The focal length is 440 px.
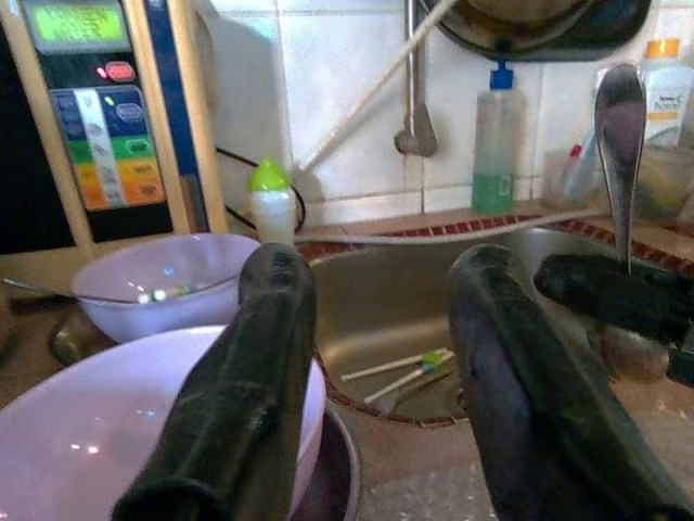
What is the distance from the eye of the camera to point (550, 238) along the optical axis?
607mm

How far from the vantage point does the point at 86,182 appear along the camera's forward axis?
380 millimetres

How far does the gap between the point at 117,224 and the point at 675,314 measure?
16.56 inches

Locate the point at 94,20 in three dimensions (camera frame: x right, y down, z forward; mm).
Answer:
(-201, -190, 344)

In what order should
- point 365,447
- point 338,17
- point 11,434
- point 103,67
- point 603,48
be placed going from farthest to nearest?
point 603,48 → point 338,17 → point 103,67 → point 365,447 → point 11,434

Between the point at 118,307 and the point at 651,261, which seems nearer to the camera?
the point at 118,307

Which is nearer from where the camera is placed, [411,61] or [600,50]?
[411,61]

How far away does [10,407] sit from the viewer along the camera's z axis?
0.197m

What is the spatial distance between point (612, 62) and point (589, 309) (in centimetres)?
60.0

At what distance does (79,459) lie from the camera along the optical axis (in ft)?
0.666

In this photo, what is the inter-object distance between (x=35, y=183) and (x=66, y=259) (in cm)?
7.1

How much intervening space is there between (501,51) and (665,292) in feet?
1.563

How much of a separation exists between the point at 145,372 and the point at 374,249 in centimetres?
36.4

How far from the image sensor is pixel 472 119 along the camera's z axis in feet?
2.108

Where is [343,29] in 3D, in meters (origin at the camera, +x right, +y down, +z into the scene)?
(-0.007, -0.292, 0.553)

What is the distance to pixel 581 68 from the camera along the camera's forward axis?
664 millimetres

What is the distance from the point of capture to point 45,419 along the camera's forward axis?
0.203m

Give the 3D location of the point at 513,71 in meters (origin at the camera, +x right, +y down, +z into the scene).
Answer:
(0.223, -0.256, 0.589)

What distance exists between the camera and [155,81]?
1.215 feet

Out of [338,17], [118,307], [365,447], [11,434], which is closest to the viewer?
[11,434]

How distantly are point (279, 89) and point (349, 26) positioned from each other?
120 millimetres

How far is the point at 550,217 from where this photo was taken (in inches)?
23.90

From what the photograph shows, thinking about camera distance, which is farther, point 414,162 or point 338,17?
point 414,162
